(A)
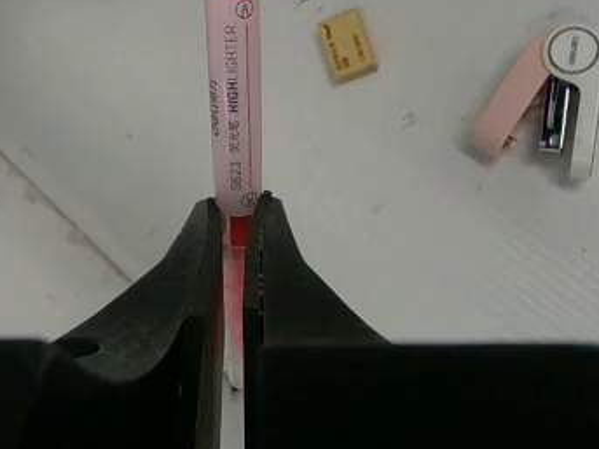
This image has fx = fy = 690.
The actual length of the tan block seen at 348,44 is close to 3.5 cm.
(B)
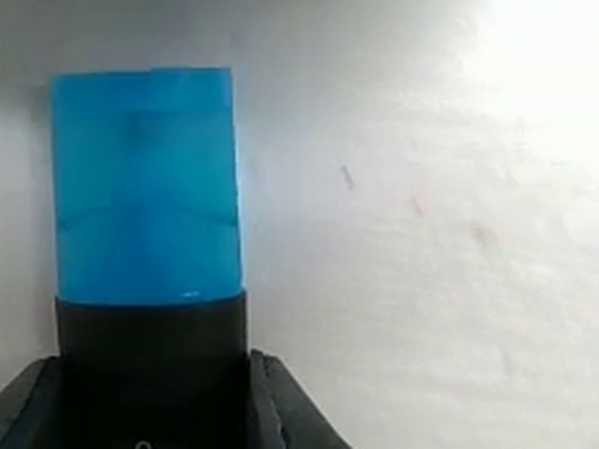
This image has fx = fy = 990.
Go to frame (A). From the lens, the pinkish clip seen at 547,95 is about 30.5 cm away.
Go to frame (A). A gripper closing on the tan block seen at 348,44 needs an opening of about 2.4 cm.
